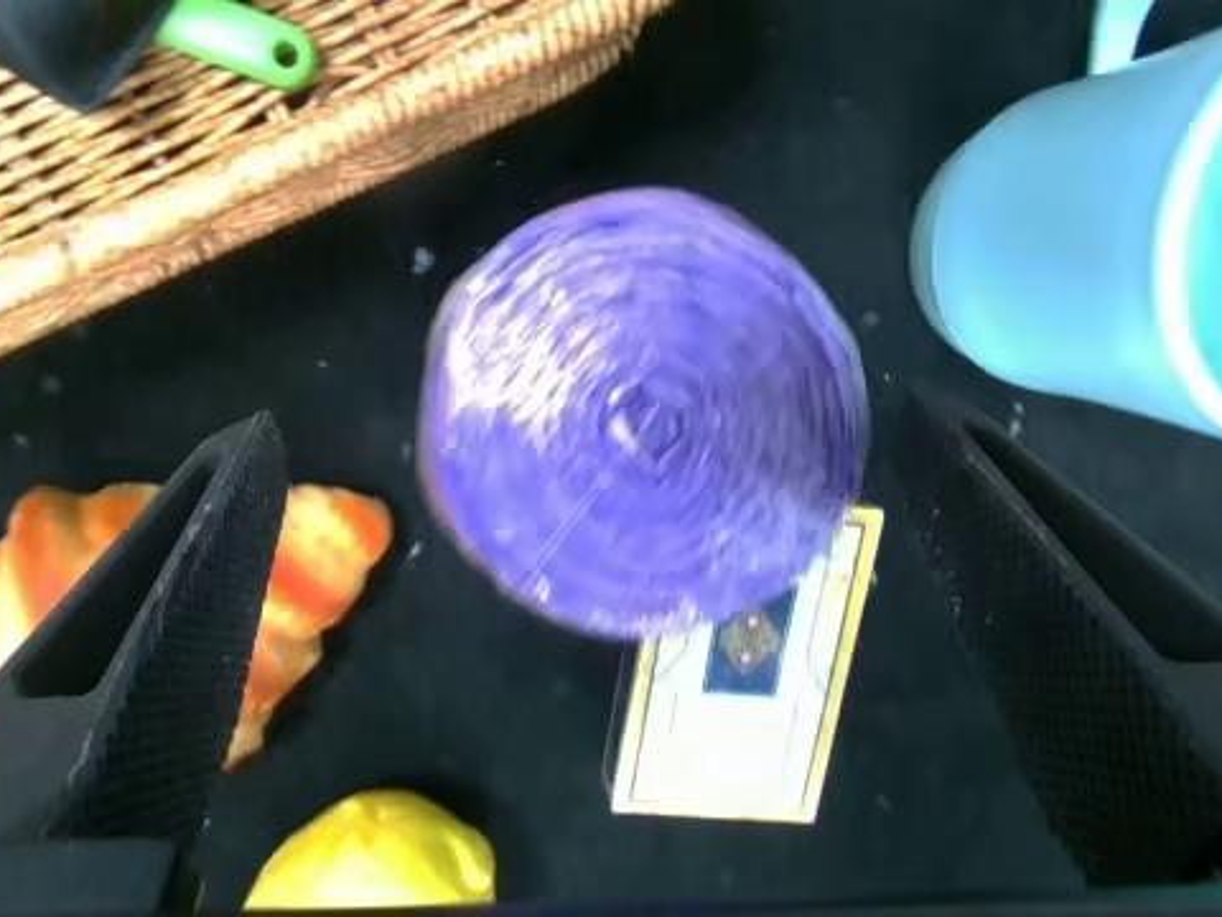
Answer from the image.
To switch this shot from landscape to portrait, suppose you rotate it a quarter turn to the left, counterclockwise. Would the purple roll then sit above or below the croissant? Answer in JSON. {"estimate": "above"}
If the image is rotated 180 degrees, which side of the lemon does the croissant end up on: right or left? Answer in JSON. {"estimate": "right"}
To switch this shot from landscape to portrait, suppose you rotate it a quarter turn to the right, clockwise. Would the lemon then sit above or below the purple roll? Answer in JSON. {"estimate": "above"}
